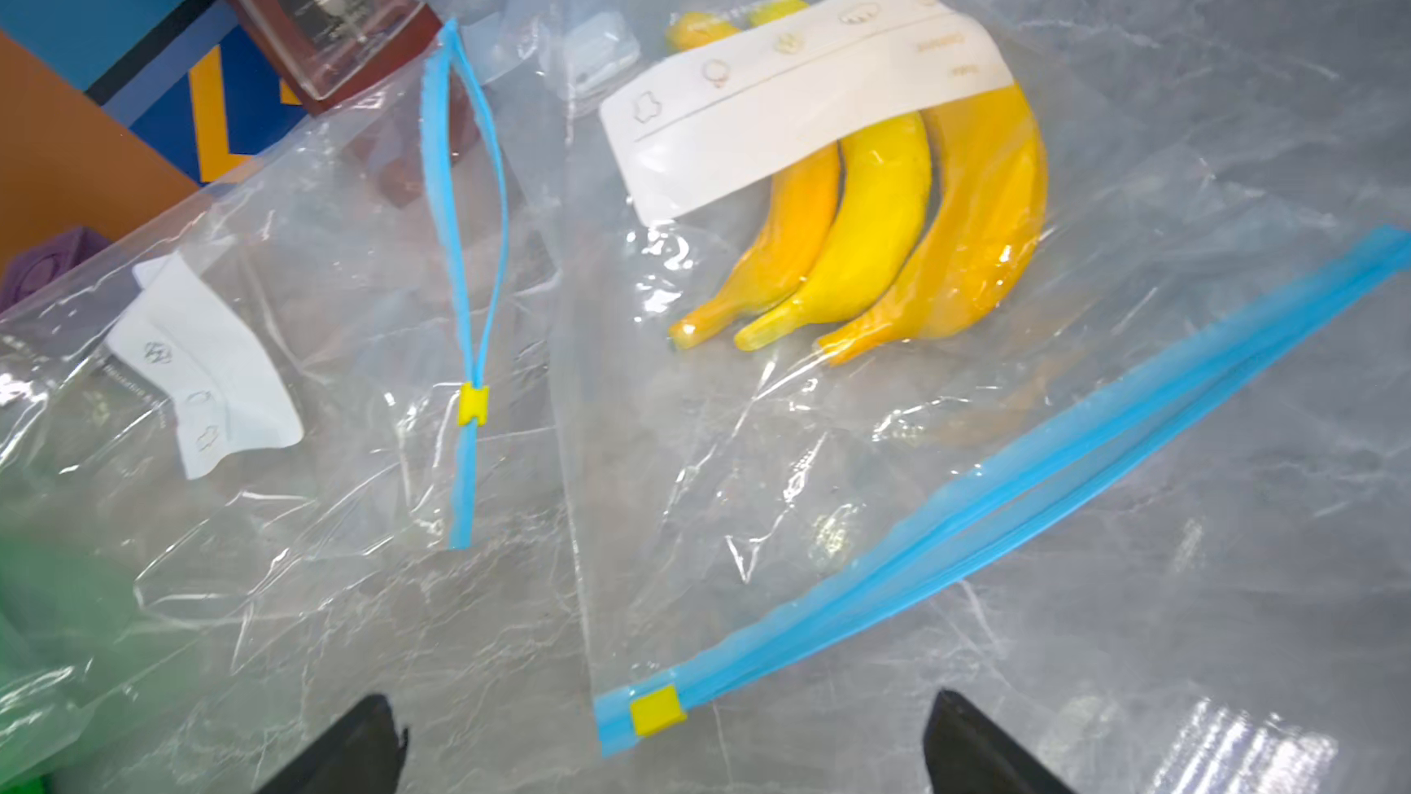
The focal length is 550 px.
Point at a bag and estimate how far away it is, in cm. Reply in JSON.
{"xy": [178, 450], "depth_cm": 25.4}
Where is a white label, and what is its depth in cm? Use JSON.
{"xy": [742, 104], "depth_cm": 18.7}
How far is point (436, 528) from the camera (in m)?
0.243
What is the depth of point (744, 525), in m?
0.209
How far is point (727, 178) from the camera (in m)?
0.185
